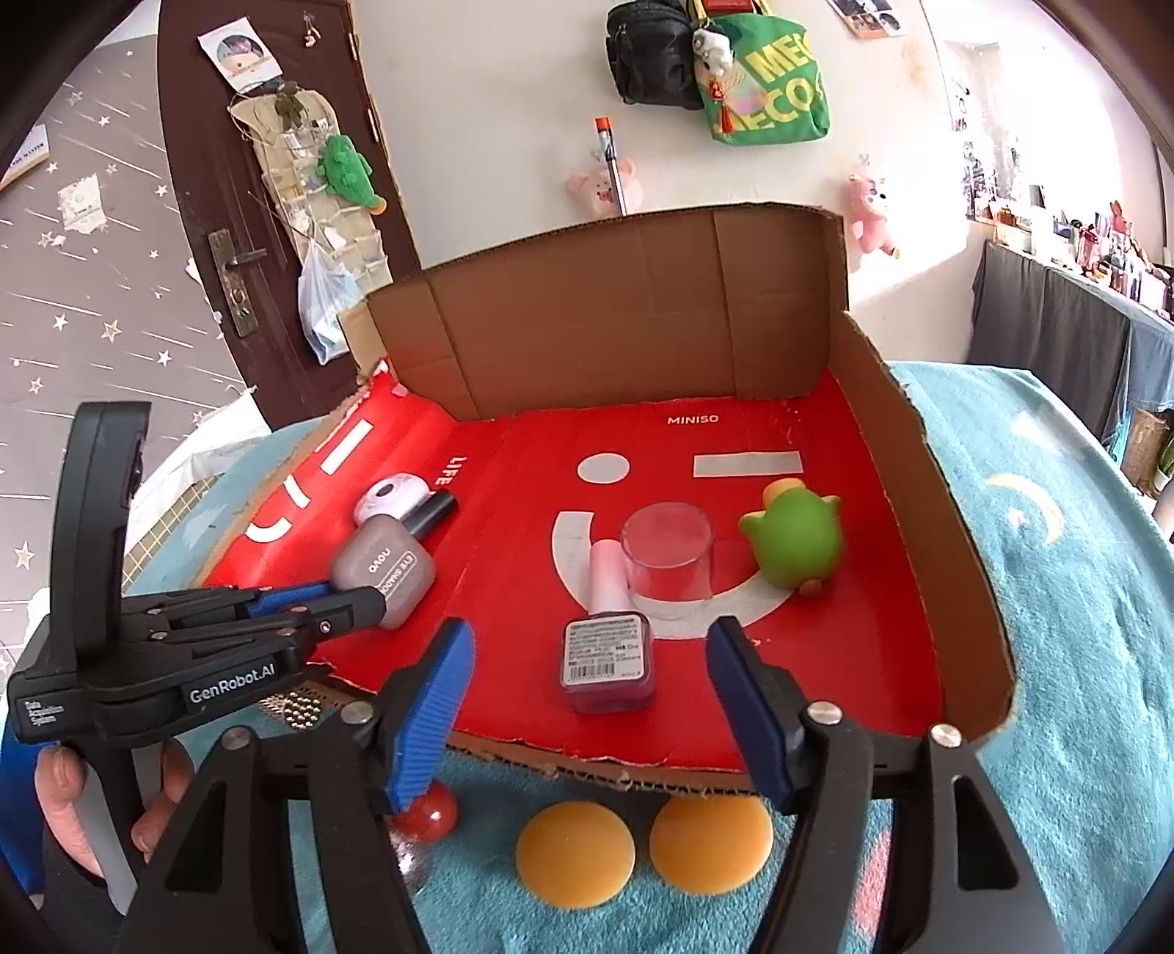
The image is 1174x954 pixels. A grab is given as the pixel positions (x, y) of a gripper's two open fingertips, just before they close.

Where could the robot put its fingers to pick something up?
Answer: [[560, 603], [737, 612]]

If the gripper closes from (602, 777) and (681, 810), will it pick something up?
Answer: No

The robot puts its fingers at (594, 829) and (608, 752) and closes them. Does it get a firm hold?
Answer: Yes

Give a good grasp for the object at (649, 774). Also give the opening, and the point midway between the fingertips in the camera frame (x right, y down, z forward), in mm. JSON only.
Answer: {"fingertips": [[588, 832], [610, 746]], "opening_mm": 32, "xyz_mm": [4, 93, 129]}

